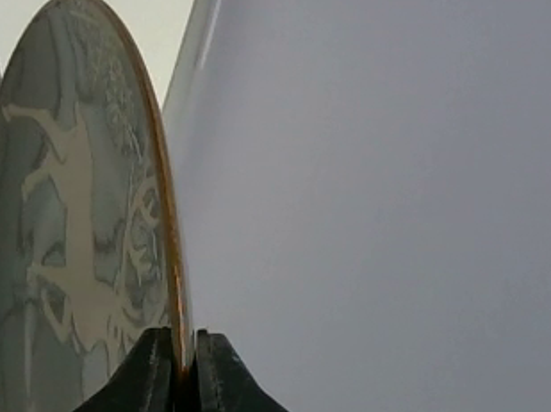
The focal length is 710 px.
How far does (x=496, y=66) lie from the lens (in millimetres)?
482

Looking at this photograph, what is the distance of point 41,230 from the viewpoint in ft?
0.682

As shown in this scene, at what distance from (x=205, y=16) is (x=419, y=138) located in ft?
0.845

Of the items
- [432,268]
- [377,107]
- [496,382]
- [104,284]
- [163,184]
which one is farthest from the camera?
[377,107]

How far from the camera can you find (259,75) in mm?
593

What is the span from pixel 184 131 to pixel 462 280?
0.929 ft

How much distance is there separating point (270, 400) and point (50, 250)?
12.3cm

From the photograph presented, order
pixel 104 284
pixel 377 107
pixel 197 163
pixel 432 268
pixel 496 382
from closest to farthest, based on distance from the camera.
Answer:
1. pixel 104 284
2. pixel 496 382
3. pixel 432 268
4. pixel 377 107
5. pixel 197 163

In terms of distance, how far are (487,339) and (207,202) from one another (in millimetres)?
245

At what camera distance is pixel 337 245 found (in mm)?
483

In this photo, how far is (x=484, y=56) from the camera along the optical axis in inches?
19.30

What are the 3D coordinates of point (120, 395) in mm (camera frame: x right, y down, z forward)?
(-23, 28, 101)

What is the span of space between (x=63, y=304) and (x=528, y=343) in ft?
0.928

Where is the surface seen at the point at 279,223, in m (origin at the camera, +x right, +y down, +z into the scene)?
(0.002, 0.013, 0.516)

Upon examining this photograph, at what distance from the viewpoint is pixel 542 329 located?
0.395 metres

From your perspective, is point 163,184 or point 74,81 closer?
point 163,184

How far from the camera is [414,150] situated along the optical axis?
0.486 meters

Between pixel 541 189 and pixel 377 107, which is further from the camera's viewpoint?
pixel 377 107

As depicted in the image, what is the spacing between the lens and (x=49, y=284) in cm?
20.5

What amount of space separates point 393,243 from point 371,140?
0.275 ft

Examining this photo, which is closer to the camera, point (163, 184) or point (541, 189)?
point (163, 184)

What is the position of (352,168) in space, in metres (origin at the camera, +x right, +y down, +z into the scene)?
(0.052, -0.026, 0.505)

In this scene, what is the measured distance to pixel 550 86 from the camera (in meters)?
0.457
